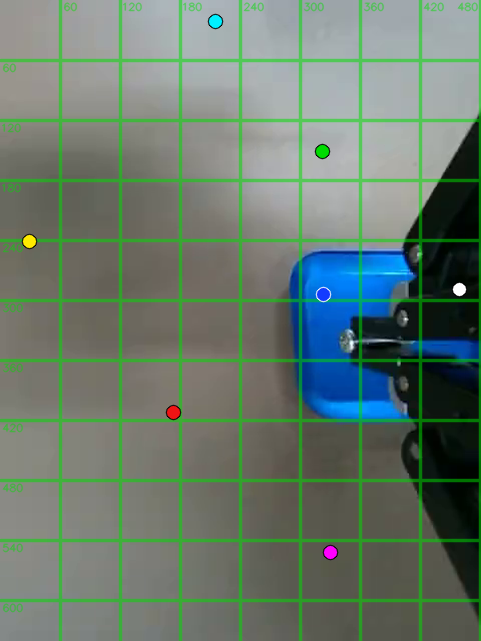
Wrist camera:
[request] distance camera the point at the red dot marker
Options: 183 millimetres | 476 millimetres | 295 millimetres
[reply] 183 millimetres
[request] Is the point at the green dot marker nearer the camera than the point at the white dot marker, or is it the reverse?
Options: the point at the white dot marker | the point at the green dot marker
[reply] the point at the white dot marker
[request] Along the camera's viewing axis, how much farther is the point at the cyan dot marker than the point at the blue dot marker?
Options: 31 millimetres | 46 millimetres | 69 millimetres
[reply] 69 millimetres
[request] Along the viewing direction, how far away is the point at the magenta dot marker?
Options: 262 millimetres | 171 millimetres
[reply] 171 millimetres
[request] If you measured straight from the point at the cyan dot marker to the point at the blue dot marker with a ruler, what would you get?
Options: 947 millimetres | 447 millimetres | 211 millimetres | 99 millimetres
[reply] 211 millimetres
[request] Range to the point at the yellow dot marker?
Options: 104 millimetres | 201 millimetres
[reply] 201 millimetres
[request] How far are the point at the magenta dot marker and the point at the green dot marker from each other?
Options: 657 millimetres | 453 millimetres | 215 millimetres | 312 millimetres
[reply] 215 millimetres
